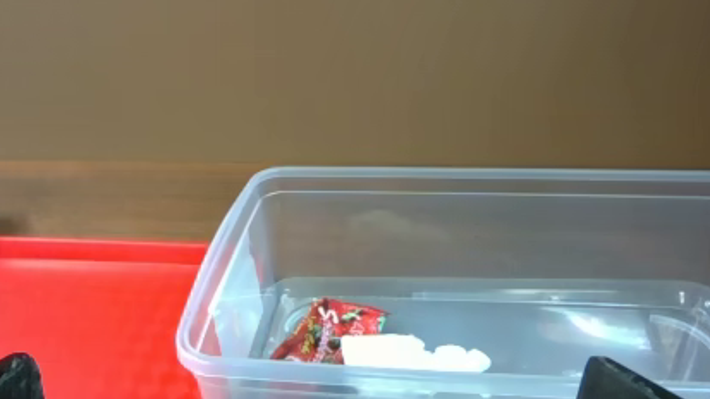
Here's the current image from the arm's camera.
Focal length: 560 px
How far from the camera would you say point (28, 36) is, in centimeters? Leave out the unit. 57.3
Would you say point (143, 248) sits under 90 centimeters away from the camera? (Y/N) Y
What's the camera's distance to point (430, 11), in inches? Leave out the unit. 21.2
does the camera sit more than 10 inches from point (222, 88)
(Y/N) Y
